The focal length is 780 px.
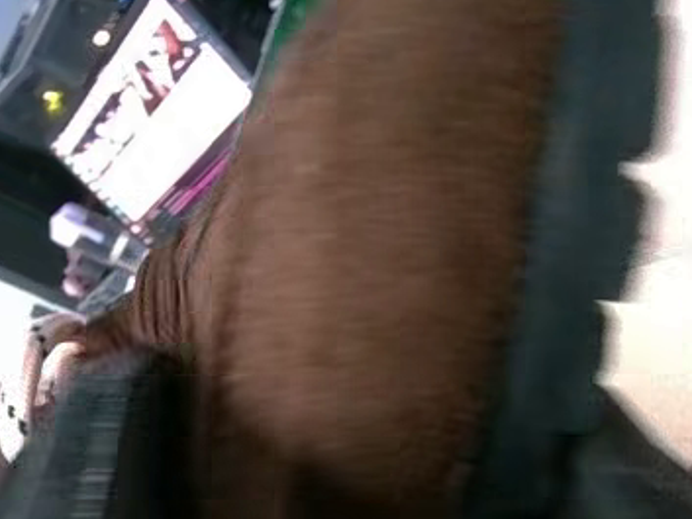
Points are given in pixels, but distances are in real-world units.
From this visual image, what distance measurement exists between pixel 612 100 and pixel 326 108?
0.028m

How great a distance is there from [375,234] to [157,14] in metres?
0.719

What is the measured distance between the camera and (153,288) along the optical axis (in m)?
0.102

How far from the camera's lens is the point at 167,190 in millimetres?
845

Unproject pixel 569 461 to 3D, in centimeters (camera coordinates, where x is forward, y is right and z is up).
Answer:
(7.4, 2.1, -1.9)

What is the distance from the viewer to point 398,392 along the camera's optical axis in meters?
0.073

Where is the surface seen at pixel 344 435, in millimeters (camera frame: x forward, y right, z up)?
(74, 0, -17)

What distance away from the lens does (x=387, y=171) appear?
0.245ft

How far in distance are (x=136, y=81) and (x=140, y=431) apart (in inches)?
29.48

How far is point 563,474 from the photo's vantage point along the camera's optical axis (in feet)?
0.245

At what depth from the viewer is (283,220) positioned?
7.7cm

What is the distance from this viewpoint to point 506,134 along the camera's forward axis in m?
0.076

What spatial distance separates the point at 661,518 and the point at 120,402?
5.3 centimetres

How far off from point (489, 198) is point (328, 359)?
0.070 ft

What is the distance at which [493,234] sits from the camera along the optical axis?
0.074 metres

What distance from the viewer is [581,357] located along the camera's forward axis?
0.243 ft

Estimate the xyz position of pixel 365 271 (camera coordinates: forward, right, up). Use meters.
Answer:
(0.074, 0.002, -0.001)
